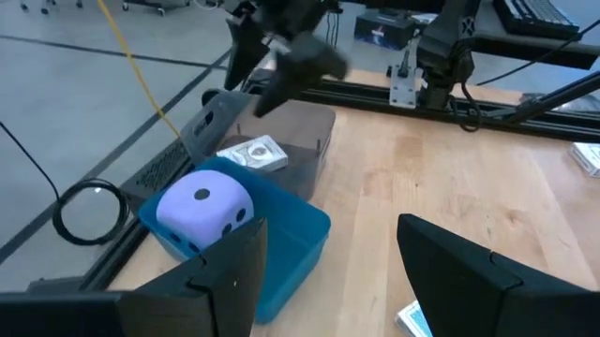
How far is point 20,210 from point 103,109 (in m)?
0.926

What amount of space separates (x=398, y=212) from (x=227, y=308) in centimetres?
37.8

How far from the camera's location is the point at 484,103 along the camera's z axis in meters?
0.599

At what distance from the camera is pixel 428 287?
8.5 cm

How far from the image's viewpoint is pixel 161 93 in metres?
2.311

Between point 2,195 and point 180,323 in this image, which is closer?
point 180,323

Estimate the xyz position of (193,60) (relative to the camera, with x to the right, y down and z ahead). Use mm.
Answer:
(-978, -999, 2713)

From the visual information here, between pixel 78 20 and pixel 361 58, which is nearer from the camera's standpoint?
pixel 361 58

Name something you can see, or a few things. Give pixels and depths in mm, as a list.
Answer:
- purple die [203,206]: 312 mm

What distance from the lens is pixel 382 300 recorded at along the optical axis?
0.324m

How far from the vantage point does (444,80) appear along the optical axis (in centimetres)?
54.7

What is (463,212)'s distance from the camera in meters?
0.417

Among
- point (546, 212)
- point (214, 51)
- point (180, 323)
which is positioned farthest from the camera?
point (214, 51)

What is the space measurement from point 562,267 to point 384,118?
34.6 centimetres

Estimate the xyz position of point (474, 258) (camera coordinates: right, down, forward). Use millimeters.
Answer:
(40, 20, 70)

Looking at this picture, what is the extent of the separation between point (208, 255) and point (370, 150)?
0.463 metres

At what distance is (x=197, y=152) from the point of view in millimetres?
431

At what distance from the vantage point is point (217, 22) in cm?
340.6
